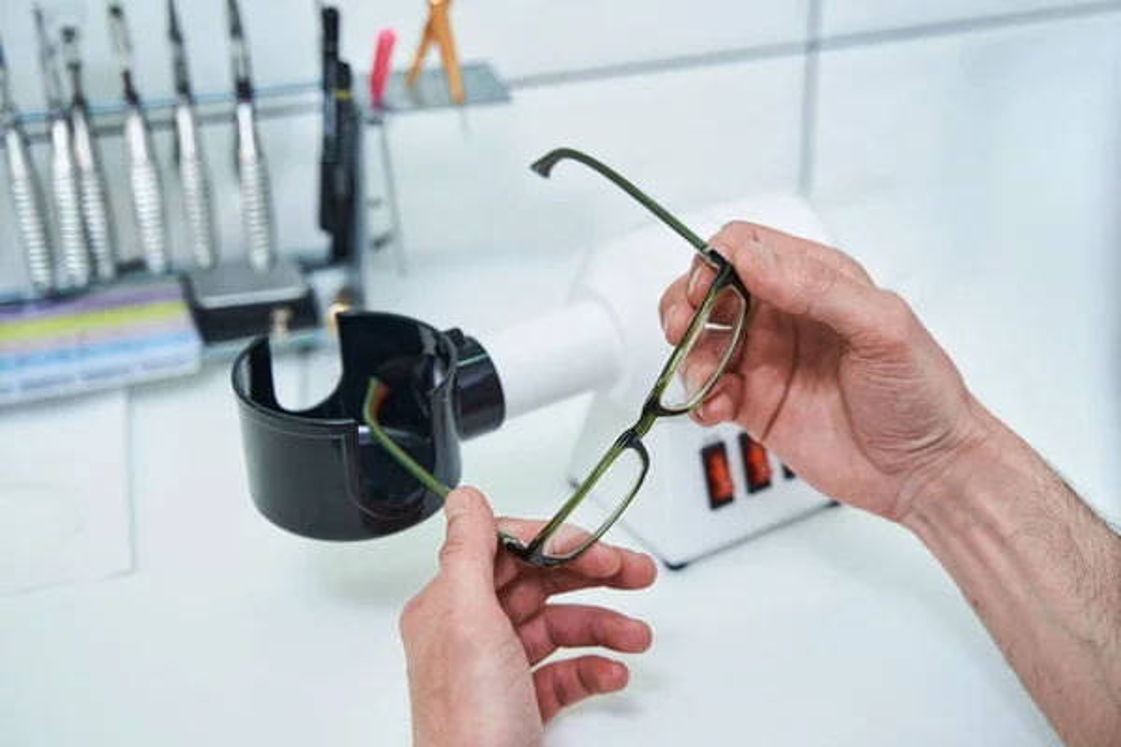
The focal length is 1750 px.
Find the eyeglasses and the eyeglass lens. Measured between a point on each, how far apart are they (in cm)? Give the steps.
Eyeglasses: pixel (662, 398), depth ~ 65.9 cm
Eyeglass lens: pixel (705, 352), depth ~ 67.6 cm
Offset in the image plane ~ 2.5 cm
Depth offset = 67.6 - 65.9 = 1.7 cm
Straight-line distance = sqrt(offset in the image plane**2 + depth offset**2) = sqrt(2.5**2 + 1.7**2) = 3.0 cm
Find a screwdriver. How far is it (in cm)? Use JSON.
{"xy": [64, 167], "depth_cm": 78.1}
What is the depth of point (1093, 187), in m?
1.010
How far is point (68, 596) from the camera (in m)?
0.687
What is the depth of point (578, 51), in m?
0.927
